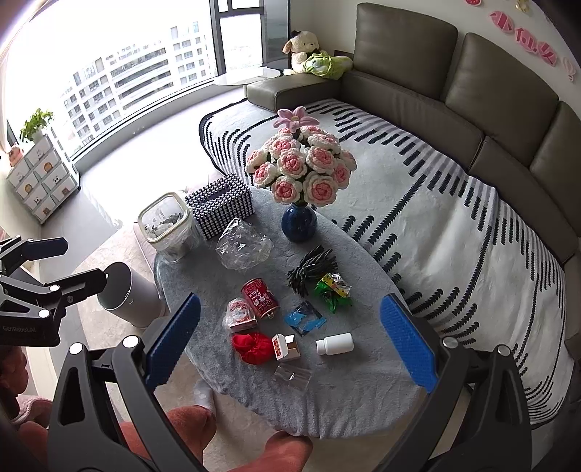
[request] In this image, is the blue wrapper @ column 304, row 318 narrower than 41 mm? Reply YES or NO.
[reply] NO.
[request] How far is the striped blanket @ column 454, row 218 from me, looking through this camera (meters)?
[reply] 0.693 m.
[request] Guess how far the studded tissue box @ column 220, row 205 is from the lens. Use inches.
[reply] 24.0 in.
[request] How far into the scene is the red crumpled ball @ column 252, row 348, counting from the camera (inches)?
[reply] 17.1 in.
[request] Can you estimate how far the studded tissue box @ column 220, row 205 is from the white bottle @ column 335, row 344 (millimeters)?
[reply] 473 mm.
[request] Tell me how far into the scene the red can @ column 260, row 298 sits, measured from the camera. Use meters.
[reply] 0.504 m.
